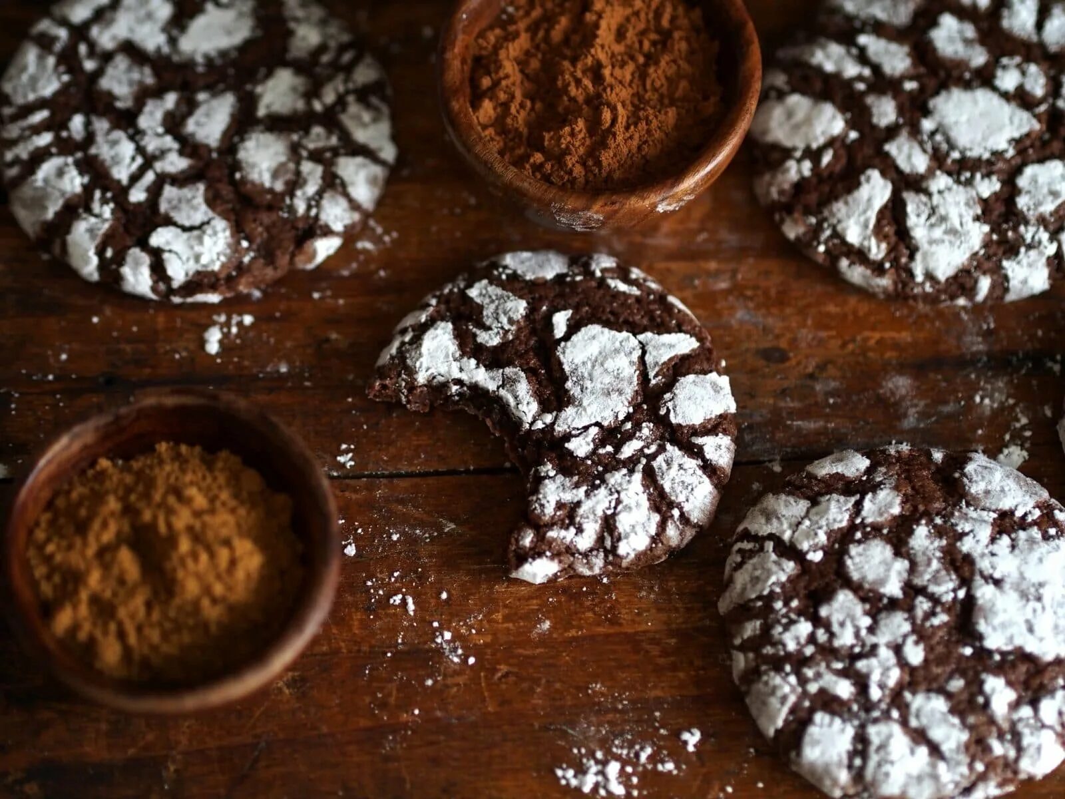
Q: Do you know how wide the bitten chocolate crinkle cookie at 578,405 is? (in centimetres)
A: 6.9 cm
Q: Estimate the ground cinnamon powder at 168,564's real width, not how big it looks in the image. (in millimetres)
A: 47 mm
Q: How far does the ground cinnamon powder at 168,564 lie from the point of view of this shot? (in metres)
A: 0.242 m
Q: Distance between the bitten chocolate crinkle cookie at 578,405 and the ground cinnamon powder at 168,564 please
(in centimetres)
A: 8.4 cm
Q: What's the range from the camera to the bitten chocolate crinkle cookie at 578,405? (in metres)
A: 0.275 m
